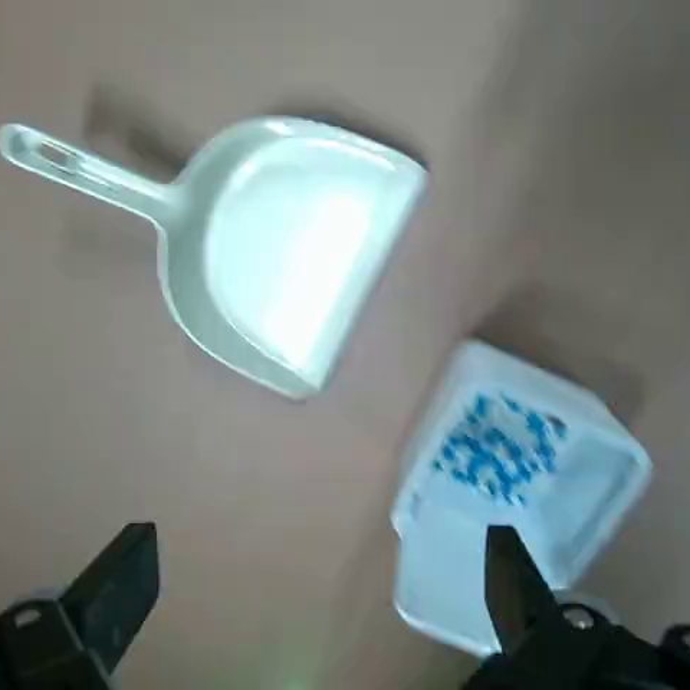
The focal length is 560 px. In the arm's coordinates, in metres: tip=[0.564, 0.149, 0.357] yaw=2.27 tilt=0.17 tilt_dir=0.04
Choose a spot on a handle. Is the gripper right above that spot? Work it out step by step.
Handle: pixel (30, 150)
Spot straight below the gripper: (394, 306)
Offset right in the picture ~ -0.285 m
Offset up in the picture ~ 0.132 m
Picture right, in the arm's axes = (cos(yaw), sin(yaw)) = (cos(2.27), sin(2.27)) = (-0.644, 0.765)
Picture up, in the arm's axes = (-sin(yaw), cos(yaw)) = (-0.765, -0.644)
Move = offset right * picture right + offset up * picture up = -0.285 * (-0.644, 0.765) + 0.132 * (-0.765, -0.644) = (0.083, -0.303) m
Target = tip + move = (0.564, 0.149) + (0.083, -0.303) = (0.647, -0.154) m
Distance to move = sqrt(0.083**2 + (-0.303)**2) = 0.314 m
Lined up (within 0.02 m)? 0.314 >= 0.02, so no
